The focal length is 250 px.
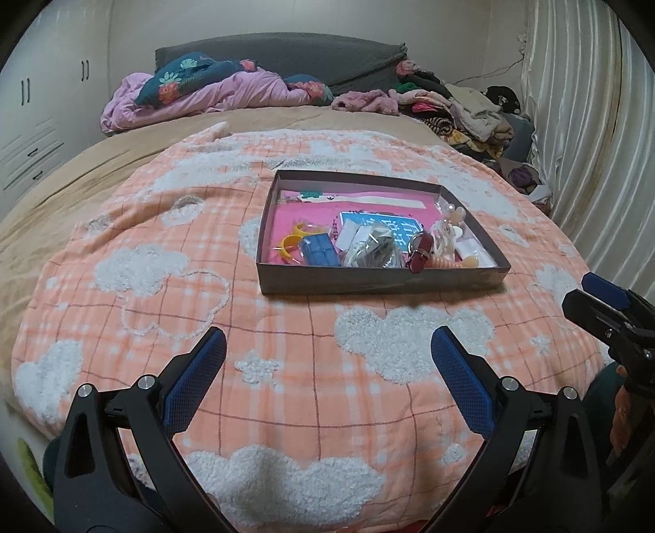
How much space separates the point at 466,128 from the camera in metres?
1.409

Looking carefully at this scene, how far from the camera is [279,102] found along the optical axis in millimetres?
1256

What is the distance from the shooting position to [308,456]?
144 mm

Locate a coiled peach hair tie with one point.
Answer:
(448, 264)

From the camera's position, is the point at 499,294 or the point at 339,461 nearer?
the point at 339,461

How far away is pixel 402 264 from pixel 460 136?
1.703 meters

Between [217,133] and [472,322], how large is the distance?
31.54 inches

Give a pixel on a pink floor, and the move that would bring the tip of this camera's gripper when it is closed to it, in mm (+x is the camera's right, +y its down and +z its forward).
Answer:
(292, 329), offset (-31, 27, 90)

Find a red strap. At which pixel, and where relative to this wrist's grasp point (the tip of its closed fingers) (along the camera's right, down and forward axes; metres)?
(421, 249), offset (0.096, -0.047, 0.112)

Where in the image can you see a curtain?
(585, 123)

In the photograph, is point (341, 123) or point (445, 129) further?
point (445, 129)

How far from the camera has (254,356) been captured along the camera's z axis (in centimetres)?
19.7

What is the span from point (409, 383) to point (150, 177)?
23.93 inches

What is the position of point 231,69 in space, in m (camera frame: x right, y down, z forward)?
(-0.605, -1.205, 1.166)

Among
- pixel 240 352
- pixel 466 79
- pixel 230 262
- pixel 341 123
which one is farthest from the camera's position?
pixel 466 79

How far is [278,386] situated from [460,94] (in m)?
2.176

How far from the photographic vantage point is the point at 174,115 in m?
1.070

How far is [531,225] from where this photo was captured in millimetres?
434

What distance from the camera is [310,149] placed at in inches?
24.19

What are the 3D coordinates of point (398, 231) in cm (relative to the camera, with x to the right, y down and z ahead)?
(10.1, -4.3, 34.6)

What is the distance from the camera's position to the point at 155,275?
0.778 ft

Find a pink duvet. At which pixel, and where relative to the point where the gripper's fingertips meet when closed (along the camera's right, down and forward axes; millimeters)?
[212,95], offset (-661, -987, 983)

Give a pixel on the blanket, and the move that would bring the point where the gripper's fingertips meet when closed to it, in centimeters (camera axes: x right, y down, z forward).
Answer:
(205,288), offset (-12.3, -0.8, 10.4)
